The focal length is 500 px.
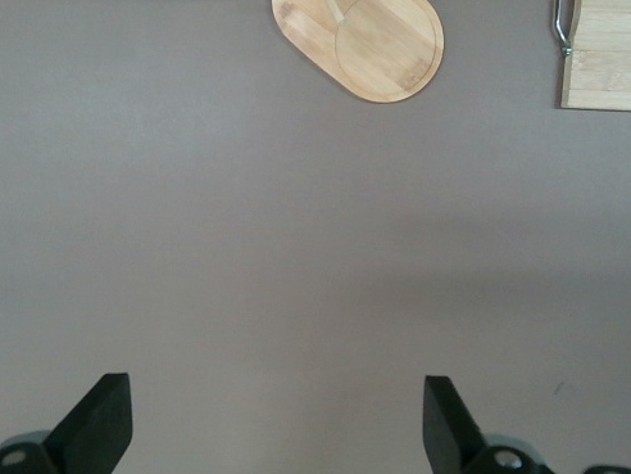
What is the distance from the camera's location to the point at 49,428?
0.660 metres

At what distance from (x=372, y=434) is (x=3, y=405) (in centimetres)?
48.9

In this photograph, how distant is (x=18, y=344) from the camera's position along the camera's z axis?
0.642 m

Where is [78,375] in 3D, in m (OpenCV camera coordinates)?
(-0.309, 0.181, 0.649)

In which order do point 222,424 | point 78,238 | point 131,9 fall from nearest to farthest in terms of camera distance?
1. point 131,9
2. point 78,238
3. point 222,424

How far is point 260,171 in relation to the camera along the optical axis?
61.1 centimetres

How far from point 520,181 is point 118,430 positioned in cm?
57.8

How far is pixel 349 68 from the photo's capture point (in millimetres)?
583

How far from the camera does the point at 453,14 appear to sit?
0.584m

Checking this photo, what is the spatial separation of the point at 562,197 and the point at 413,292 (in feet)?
0.720

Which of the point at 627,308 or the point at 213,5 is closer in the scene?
the point at 213,5

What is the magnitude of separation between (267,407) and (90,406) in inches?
22.04

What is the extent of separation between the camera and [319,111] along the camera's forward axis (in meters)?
0.600

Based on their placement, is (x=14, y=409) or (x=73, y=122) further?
(x=14, y=409)

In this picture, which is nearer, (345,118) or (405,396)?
(345,118)

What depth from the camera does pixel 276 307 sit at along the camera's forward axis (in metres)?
0.638

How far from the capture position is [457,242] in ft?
2.058

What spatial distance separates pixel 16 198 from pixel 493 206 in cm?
59.7

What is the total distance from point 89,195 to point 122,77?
0.497ft

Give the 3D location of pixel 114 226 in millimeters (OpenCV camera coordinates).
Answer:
(-252, -13, 619)

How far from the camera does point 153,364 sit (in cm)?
64.8

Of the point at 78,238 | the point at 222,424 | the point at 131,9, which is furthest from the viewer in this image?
the point at 222,424

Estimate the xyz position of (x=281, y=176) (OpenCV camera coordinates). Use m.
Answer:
(-0.042, -0.075, 0.612)
